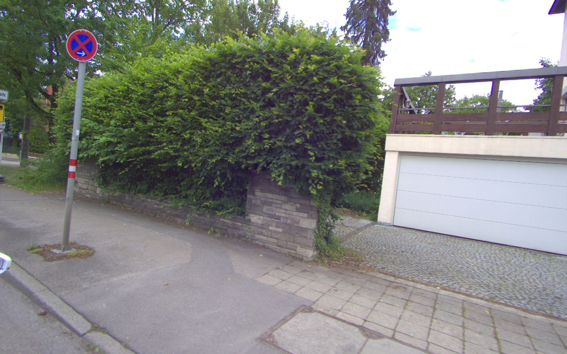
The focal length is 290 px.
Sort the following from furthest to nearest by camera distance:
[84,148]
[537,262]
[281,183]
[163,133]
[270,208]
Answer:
[84,148], [537,262], [163,133], [270,208], [281,183]

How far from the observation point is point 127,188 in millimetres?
7954

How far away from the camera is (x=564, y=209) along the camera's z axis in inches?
314

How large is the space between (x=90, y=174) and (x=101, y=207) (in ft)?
5.97

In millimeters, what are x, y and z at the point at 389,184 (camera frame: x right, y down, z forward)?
(3655, -16, 10178)

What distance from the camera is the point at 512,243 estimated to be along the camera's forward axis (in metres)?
8.52

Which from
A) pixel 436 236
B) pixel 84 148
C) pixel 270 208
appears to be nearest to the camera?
pixel 270 208

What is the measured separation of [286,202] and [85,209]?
5277 millimetres

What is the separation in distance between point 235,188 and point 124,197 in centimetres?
388

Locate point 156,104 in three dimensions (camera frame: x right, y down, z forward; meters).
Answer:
(-2.71, -1.65, 6.16)

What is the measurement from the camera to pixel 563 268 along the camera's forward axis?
6.42 meters

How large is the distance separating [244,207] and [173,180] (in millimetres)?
2411

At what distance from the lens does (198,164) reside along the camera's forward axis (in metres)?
5.65

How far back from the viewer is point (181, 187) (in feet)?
23.4

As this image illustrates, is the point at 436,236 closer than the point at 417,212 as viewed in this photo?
Yes

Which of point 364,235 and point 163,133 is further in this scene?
point 364,235

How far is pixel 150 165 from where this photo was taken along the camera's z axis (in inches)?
324

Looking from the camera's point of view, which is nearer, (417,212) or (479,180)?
(479,180)

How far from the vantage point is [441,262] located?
608 centimetres

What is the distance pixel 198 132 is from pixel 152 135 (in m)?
1.40

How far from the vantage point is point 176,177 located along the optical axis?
755 centimetres

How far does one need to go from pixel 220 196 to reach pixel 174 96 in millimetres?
2199

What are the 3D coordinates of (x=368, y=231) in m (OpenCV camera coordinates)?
(2.53, 1.34, 8.76)
